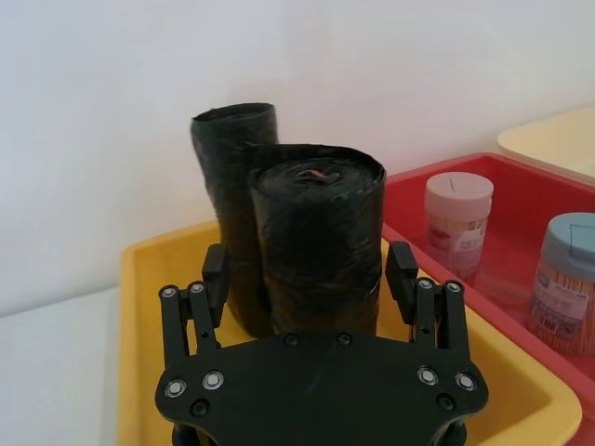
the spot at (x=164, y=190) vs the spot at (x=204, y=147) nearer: spot at (x=204, y=147)
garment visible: No
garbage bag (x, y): (x=315, y=242)
